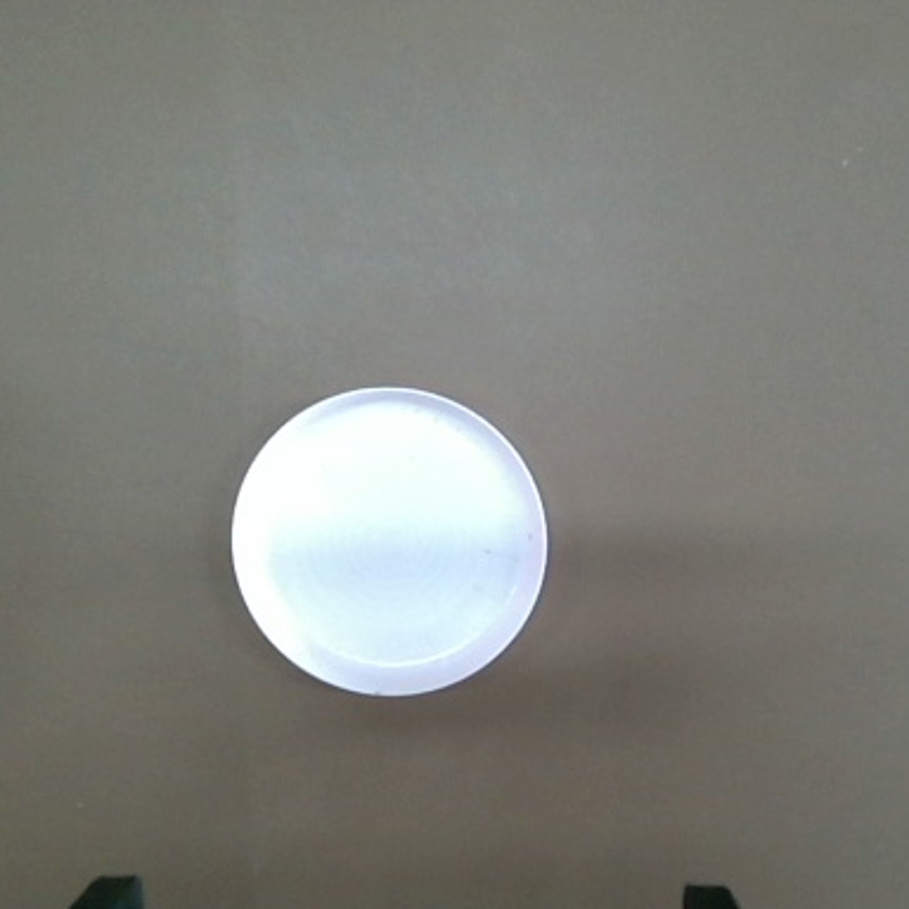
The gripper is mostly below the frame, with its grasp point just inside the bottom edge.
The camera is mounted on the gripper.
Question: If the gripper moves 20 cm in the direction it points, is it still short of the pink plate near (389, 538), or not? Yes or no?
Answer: Yes

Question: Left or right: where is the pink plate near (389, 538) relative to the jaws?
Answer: Left

